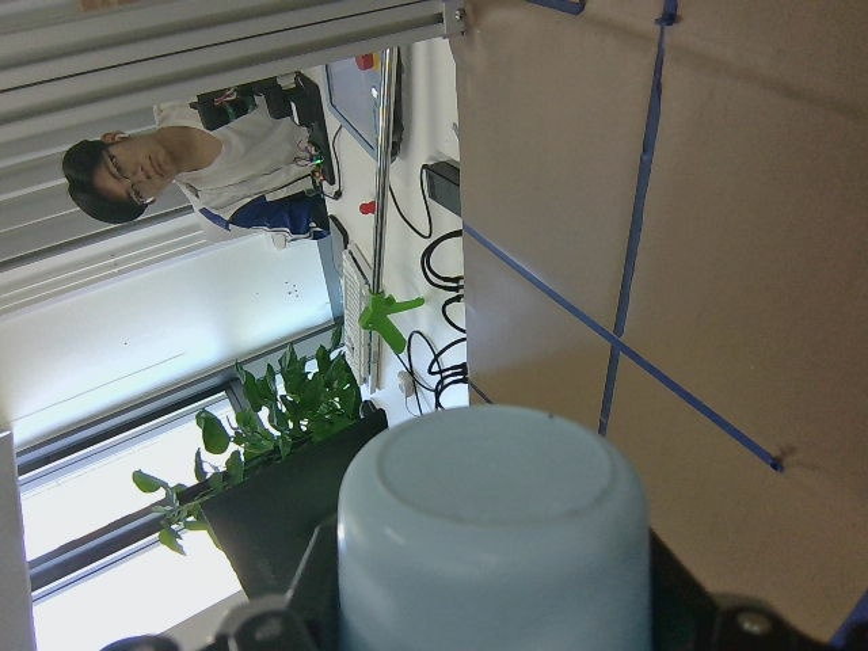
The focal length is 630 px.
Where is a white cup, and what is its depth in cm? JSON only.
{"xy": [492, 522], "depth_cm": 9.9}
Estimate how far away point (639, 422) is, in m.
0.550
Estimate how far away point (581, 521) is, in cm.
10.0
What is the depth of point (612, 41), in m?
0.416
